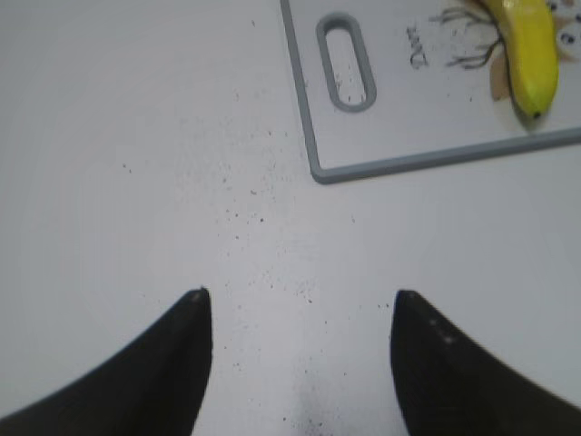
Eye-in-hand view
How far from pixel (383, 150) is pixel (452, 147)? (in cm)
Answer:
5.3 centimeters
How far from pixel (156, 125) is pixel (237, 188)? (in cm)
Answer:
9.5 centimeters
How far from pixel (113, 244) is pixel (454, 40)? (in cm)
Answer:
33.3 centimeters
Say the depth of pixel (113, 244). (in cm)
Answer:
33.9 centimeters
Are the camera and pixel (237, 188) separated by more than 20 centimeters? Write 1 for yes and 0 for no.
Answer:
1
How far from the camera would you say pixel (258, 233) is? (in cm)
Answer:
33.4 centimeters
